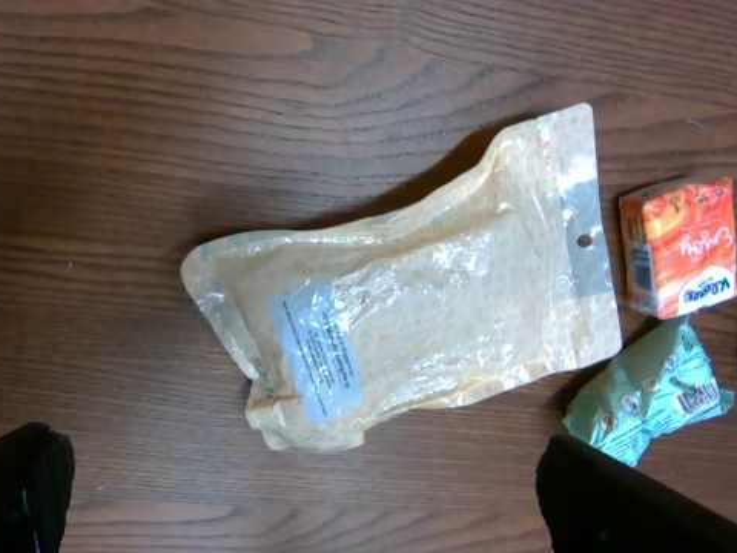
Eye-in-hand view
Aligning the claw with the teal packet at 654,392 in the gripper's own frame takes 213 millimeters right and 119 millimeters down.
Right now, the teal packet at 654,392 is 294 millimeters from the gripper tips.
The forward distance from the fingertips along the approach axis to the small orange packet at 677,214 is 195 millimeters.
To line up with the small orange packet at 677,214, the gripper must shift right.
